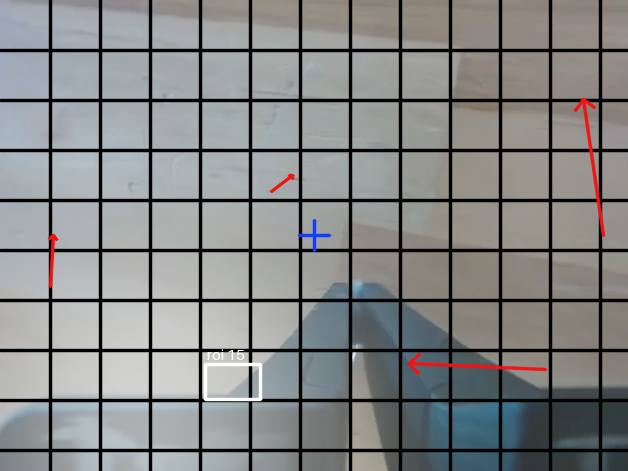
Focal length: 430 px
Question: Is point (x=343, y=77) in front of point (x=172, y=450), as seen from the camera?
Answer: no

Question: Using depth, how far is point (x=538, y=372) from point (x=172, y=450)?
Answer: The distance is about 0.094 meters.

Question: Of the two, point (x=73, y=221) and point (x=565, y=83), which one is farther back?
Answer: Point (x=73, y=221) is further away.

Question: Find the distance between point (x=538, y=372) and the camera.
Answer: Approximately 0.101 meters.

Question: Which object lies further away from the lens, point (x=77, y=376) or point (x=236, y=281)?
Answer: Probably point (x=77, y=376).

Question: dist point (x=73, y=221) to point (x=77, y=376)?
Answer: Somewhere around 0.051 meters.

